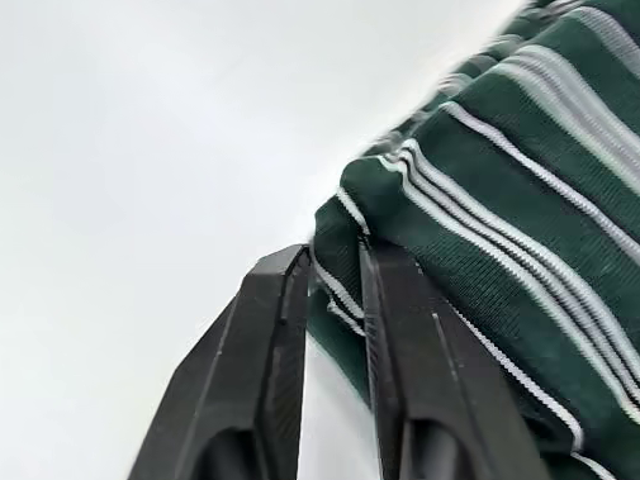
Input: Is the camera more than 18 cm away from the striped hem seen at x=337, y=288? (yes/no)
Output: No
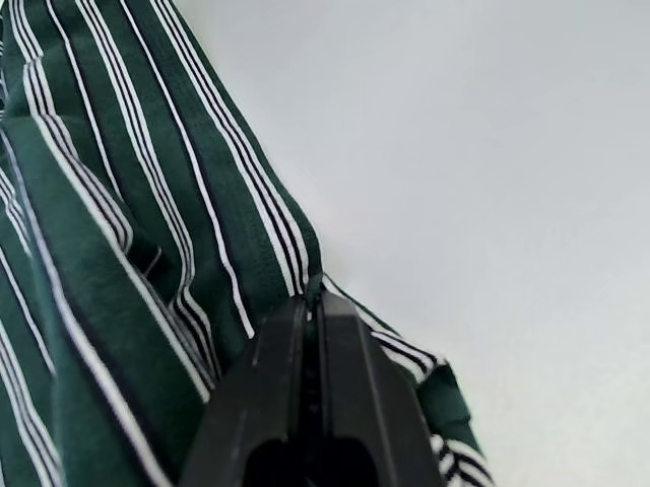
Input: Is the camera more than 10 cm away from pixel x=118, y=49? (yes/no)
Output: Yes
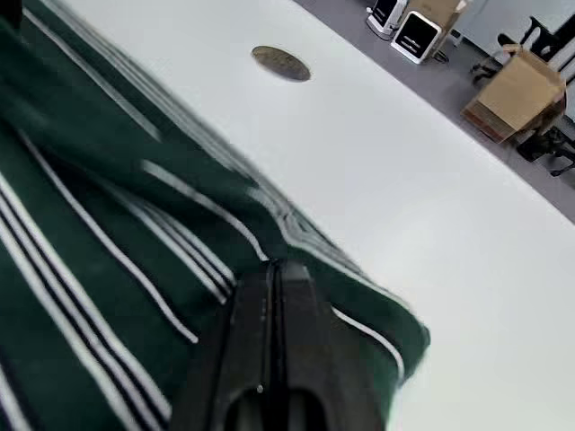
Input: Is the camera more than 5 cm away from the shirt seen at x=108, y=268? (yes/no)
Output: Yes
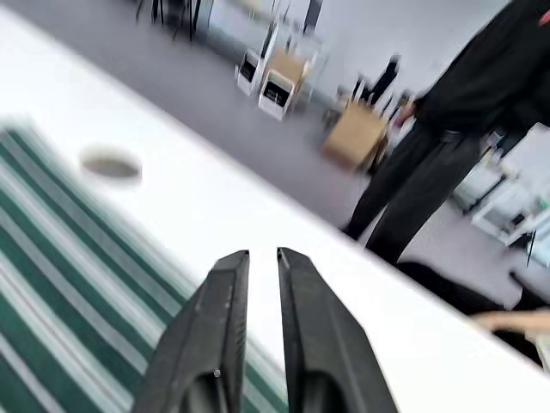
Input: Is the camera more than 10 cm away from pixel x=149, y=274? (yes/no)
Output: Yes
